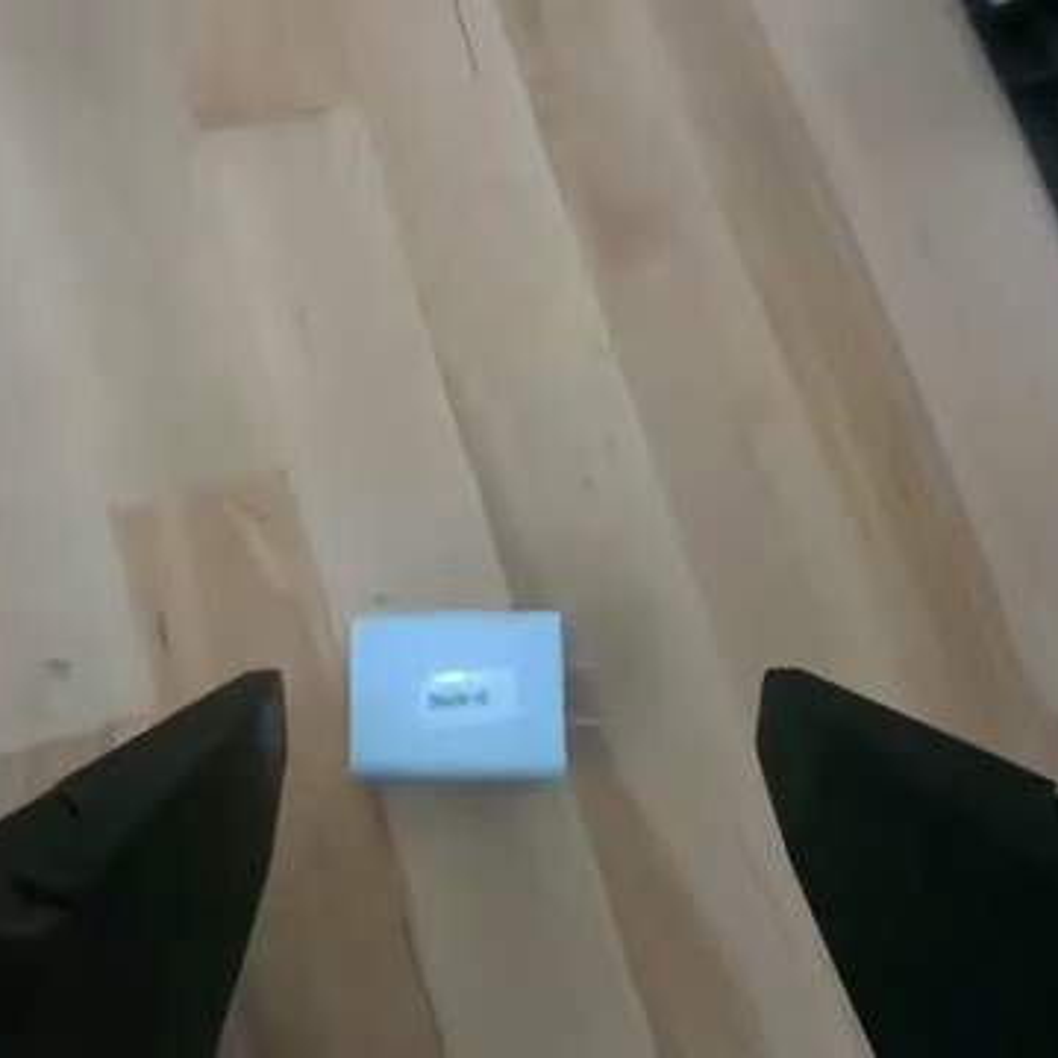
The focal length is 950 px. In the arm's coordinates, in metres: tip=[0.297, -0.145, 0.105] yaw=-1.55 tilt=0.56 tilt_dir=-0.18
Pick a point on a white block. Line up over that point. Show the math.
White block: pixel (456, 671)
Spot straight below the gripper: (439, 714)
Offset right in the picture: about 0.003 m
Offset up in the picture: about 0.010 m
Picture right, in the arm's axes = (cos(yaw), sin(yaw)) = (cos(-1.55), sin(-1.55)) = (0.021, -1.000)
Picture up, in the arm's axes = (-sin(yaw), cos(yaw)) = (1.000, 0.021)
Move = offset right * picture right + offset up * picture up = 0.003 * (0.021, -1.000) + 0.010 * (1.000, 0.021) = (0.010, -0.003) m
Target = tip + move = (0.297, -0.145) + (0.010, -0.003) = (0.307, -0.148) m
Length of the move = sqrt(0.010^2 + (-0.003)^2) = 0.010 m
Lined up already (within 0.02 m)? 0.010 < 0.02, so yes
